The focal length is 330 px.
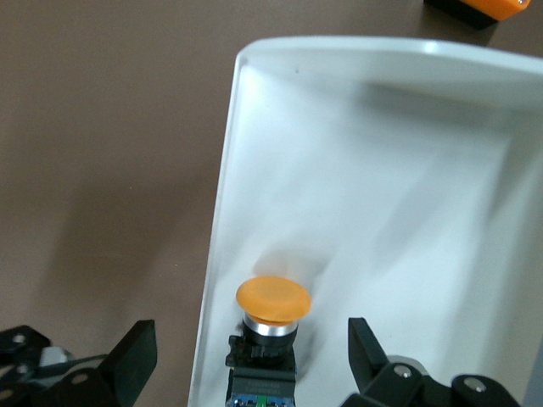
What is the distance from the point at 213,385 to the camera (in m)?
0.201

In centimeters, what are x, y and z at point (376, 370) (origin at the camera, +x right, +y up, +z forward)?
(3.5, -5.7, 11.2)

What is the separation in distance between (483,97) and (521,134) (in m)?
0.035

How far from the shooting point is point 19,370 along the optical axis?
189 millimetres

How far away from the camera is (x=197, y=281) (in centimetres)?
40.7

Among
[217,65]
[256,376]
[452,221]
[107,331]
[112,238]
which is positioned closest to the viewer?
[256,376]

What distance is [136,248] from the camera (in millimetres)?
397

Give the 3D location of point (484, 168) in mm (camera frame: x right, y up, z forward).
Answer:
(120, 21, 185)

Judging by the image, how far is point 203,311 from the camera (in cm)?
18.9

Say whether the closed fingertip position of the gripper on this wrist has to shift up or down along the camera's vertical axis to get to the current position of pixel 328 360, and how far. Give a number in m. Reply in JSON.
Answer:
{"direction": "down", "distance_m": 0.038}

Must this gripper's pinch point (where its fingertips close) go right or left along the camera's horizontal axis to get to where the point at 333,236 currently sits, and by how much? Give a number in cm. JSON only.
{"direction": "right", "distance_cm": 4.5}

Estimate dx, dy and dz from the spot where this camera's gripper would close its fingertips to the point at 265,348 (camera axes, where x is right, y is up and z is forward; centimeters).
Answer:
(0.7, -1.3, 0.2)

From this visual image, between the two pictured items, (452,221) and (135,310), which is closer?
(452,221)

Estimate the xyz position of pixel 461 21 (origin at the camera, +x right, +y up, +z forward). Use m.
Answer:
(0.206, 0.200, 0.355)

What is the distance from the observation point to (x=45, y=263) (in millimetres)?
399

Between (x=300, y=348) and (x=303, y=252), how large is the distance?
62mm

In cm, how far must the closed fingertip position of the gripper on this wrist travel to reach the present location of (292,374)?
3.4

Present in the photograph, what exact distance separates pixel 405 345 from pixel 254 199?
5.17 inches

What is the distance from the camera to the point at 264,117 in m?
0.173

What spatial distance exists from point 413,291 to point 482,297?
4.2cm

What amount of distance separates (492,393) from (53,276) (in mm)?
456

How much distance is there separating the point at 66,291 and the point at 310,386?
34.4 cm

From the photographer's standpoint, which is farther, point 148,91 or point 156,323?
point 156,323

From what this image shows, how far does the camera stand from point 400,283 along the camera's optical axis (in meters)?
0.196

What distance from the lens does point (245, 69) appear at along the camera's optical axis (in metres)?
0.166

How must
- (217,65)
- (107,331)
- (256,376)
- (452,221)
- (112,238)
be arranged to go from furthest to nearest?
(107,331) → (112,238) → (217,65) → (452,221) → (256,376)

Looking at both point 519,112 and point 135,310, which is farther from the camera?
point 135,310
